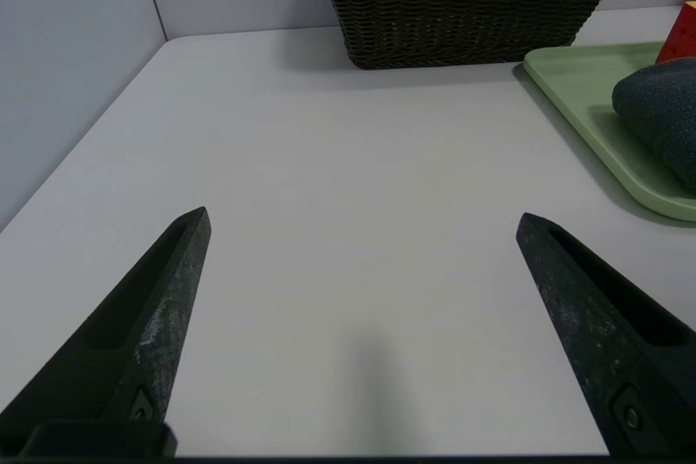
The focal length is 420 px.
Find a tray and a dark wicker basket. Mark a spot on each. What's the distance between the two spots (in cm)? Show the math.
Tray: at (577, 73), depth ≈ 40.5 cm
Dark wicker basket: at (401, 33), depth ≈ 41.2 cm
Offset in the image plane ≈ 17.7 cm
Depth offset = 41.2 − 40.5 = 0.7 cm
Total distance = √(offset in the image plane² + depth offset²) = √(17.7² + 0.7²) = 17.7 cm
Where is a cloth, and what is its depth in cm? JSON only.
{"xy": [676, 102], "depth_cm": 27.3}
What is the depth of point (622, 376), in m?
0.079
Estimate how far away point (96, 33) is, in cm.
41.4
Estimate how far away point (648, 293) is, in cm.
21.4
